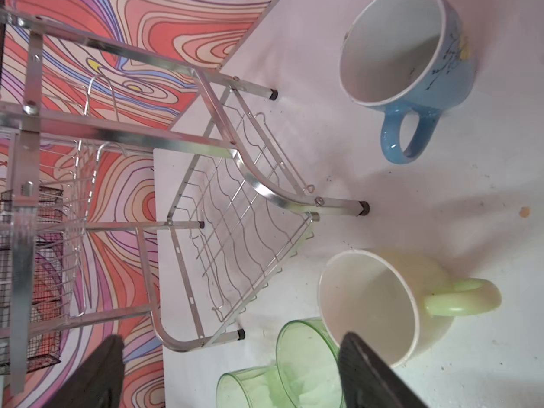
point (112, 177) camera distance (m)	0.85
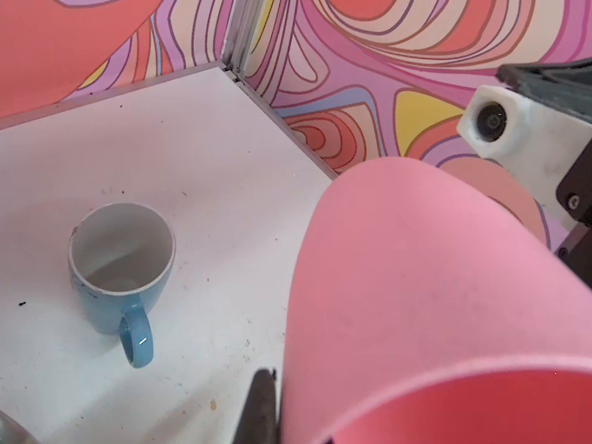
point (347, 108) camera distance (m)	0.64
